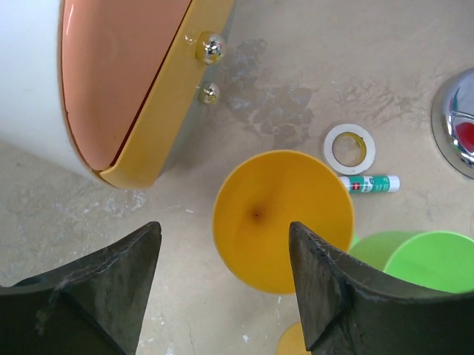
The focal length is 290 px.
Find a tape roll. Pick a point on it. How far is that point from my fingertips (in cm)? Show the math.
Where the fingertips would meet: pixel (224, 228), depth ≈ 14.8 cm
Tape roll: pixel (354, 131), depth ≈ 34.0 cm
Forward = object depth - fingertip depth = 34.0 - 14.8 = 19.2 cm
Right of the fingertips ≈ 14.3 cm
Down from the fingertips ≈ -8.3 cm
Distance = sqrt(forward^2 + right^2 + down^2) = sqrt(19.2^2 + 14.3^2 + (-8.3)^2) = 25.3 cm
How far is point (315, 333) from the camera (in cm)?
9.9
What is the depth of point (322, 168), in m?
0.17
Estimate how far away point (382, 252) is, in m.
0.18
